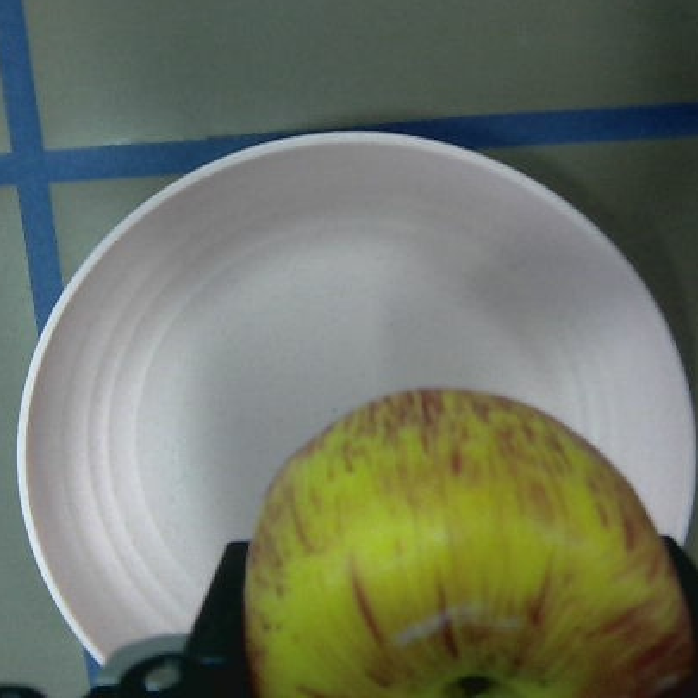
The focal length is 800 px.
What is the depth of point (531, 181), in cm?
22.3
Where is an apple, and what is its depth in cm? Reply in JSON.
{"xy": [450, 547], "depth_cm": 11.8}
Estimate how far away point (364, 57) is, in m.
0.24
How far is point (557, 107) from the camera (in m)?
0.24
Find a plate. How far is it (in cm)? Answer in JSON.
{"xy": [312, 276], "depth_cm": 24.6}
